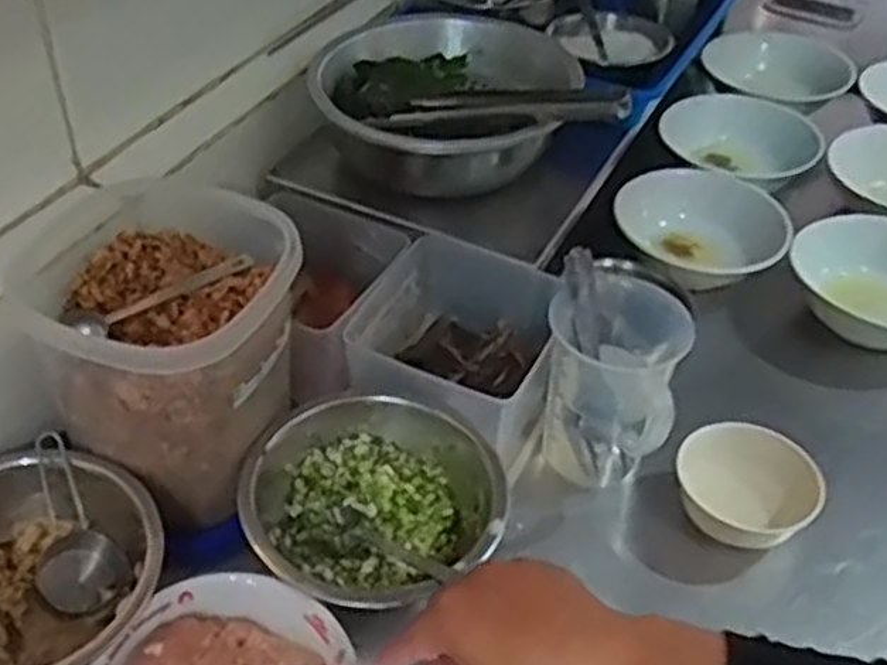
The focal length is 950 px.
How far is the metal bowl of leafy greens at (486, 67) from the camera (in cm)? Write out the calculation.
Opposite edges: (306, 81), (586, 81)
True size ≈ 23.3 cm
Size in pixels = 586 - 306 = 280 px
Depth = focal length × true size / size in pixels = 950 × 23.3 / 280 = 79.1 cm
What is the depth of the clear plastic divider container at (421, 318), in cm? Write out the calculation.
Opposite edges: (356, 304), (544, 398)
True size ≈ 15.9 cm
Size in pixels = √((544 - 356)² + (398 - 304)²) = 210 px
Depth = focal length × true size / size in pixels = 950 × 15.9 / 210 = 71.9 cm
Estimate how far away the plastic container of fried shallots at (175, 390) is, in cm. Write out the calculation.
Opposite edges: (170, 179), (170, 524)
True size ≈ 23.5 cm
Size in pixels = 524 - 179 = 345 px
Depth = focal length × true size / size in pixels = 950 × 23.5 / 345 = 64.7 cm
